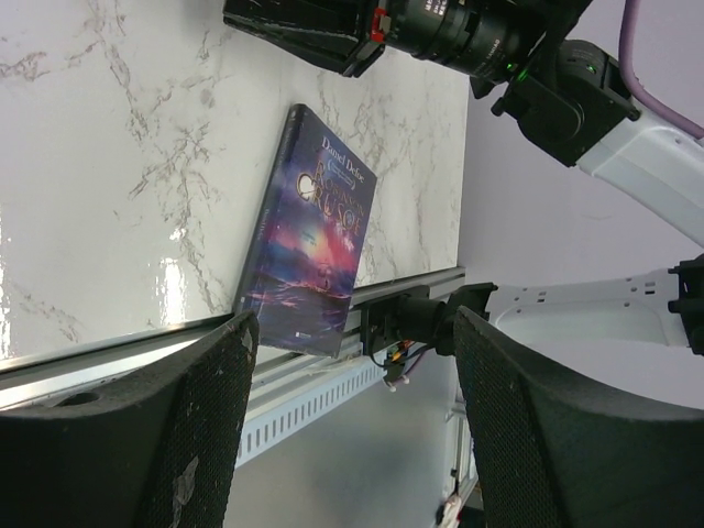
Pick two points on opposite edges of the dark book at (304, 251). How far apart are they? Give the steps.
Actual size ≈ 21.2 cm
Opposite edges: (282, 347), (333, 132)
Apparent size = √((333 − 282)² + (347 − 132)²) = 221 px
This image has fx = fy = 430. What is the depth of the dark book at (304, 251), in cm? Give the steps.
Depth = focal length × actual size ÷ apparent size = 430 × 21.2 ÷ 221 = 41.2 cm
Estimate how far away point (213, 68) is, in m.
0.32
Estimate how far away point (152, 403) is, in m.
0.08
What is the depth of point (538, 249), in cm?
80.1
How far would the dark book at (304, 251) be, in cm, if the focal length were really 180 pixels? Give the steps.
Depth = focal length × actual size ÷ apparent size = 180 × 21.2 ÷ 221 = 17.3 cm
